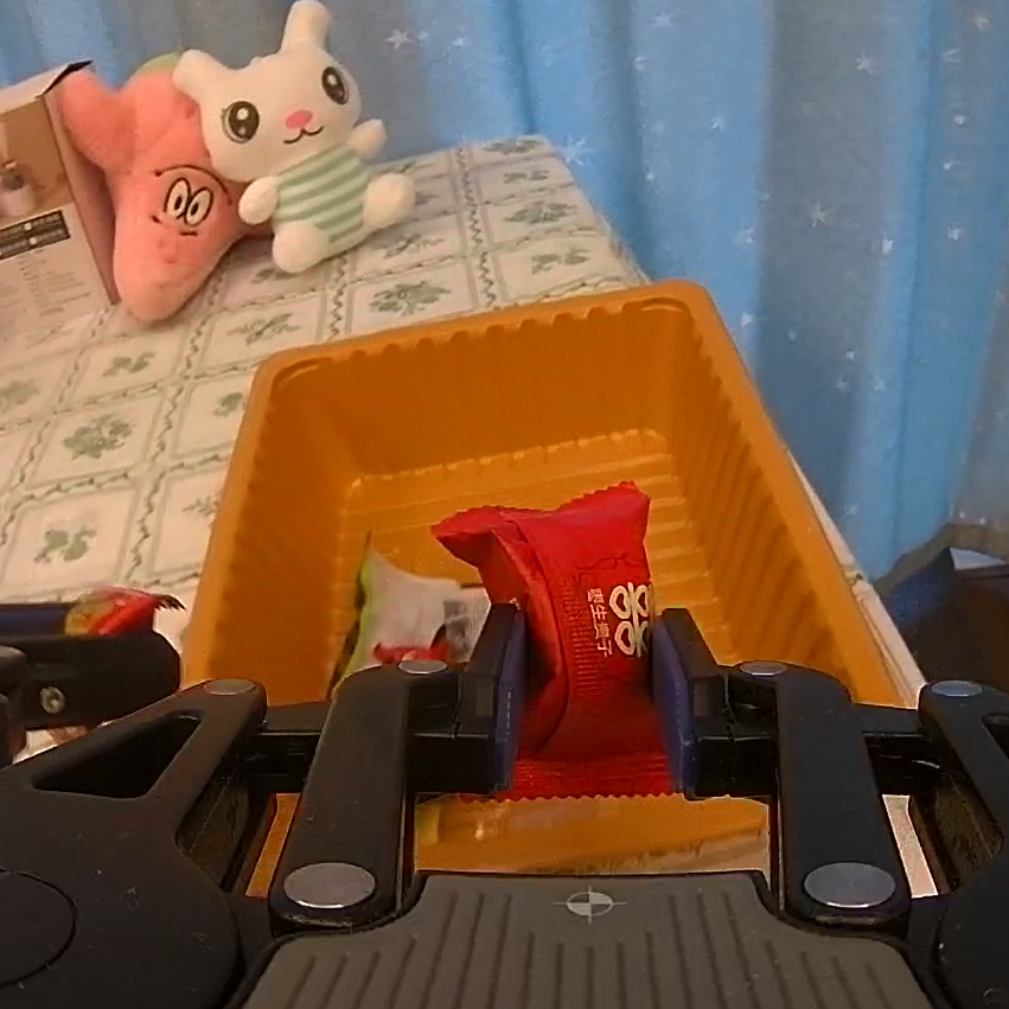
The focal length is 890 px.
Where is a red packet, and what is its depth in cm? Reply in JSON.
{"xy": [574, 568], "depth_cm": 14.7}
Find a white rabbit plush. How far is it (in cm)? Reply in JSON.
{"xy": [278, 119], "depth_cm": 57.5}
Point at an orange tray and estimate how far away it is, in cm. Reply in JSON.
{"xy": [363, 439], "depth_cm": 42.8}
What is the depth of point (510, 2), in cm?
76.2
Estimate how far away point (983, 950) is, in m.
0.05
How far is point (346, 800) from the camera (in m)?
0.07
